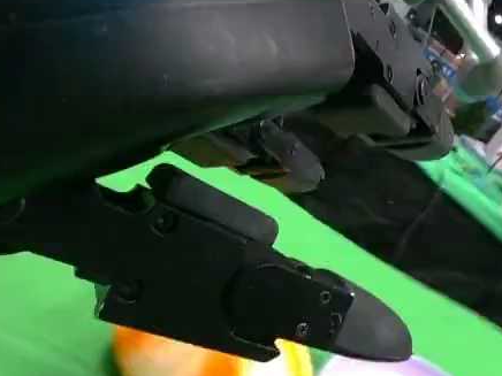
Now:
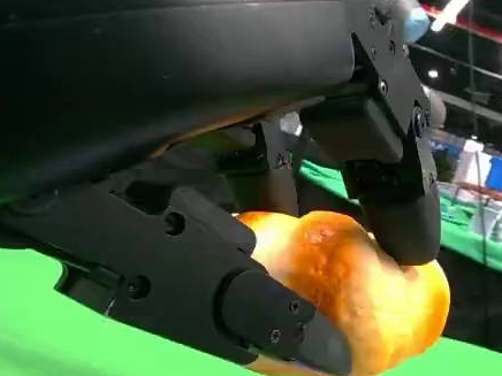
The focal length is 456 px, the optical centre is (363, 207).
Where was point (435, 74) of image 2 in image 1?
[501, 20]
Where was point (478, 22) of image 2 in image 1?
out of view
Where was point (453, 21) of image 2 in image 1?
out of view
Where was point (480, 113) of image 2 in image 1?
out of view
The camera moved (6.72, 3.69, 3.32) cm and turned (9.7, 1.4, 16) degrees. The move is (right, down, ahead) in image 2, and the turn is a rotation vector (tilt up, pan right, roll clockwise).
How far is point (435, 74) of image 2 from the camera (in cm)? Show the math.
In image 1: (501, 20)
Lens distortion: small
With the camera's turn undone = (501, 20) rotated by (-9.7, -1.4, -16) degrees = (439, 78)
Disparity in x = 439 − 435 = 4 px, too small to triangulate
Estimated depth ≈ 575.4 cm
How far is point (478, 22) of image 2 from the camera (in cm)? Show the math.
In image 1: out of view, so can't triangulate
Estimated depth ≈ 548.6 cm
